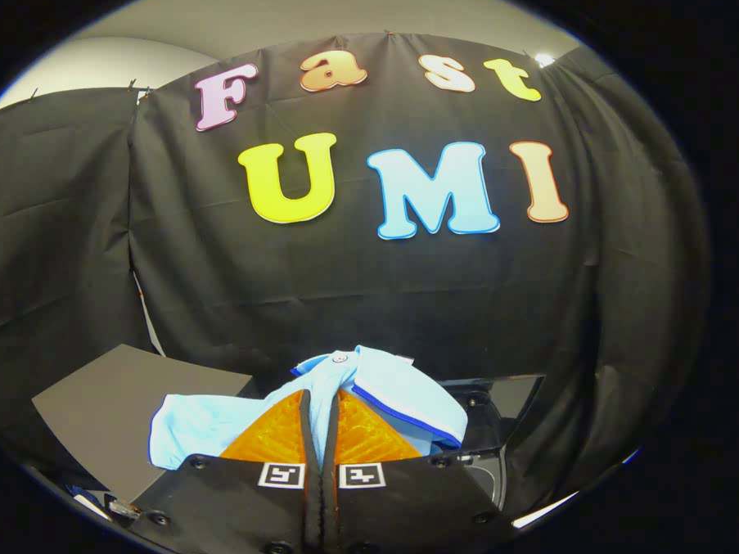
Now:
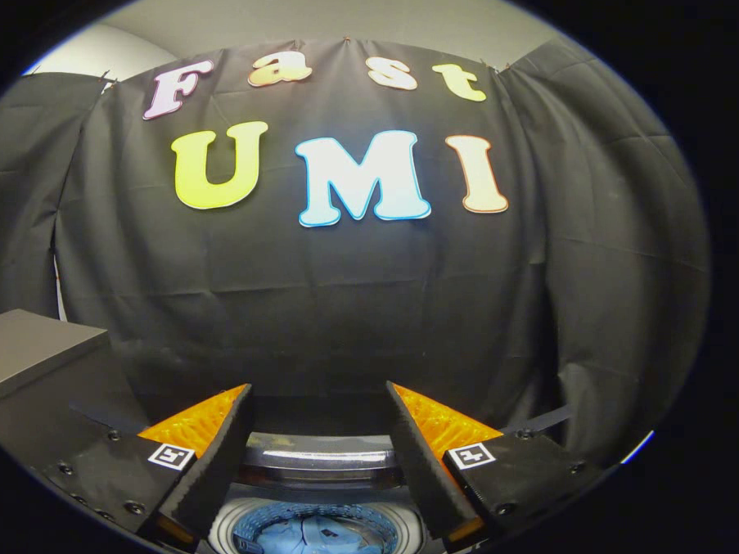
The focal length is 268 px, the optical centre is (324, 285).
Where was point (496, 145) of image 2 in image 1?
[556, 150]
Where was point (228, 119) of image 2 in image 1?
[292, 129]
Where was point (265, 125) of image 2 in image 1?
[333, 137]
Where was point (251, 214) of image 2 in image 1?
[330, 227]
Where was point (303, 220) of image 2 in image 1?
[381, 233]
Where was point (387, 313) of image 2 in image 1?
[458, 315]
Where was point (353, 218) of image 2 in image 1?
[428, 232]
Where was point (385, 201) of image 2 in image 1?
[457, 216]
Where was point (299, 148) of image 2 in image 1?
[371, 160]
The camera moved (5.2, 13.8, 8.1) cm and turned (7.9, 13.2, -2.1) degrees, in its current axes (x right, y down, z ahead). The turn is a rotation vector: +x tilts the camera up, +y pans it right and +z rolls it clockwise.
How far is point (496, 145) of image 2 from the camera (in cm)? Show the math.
In image 1: (556, 150)
Lens distortion: too large to triangulate
Depth by eye ~ 62.0 cm
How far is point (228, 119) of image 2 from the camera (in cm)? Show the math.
In image 1: (292, 129)
Lens distortion: too large to triangulate
Depth by eye ~ 66.2 cm
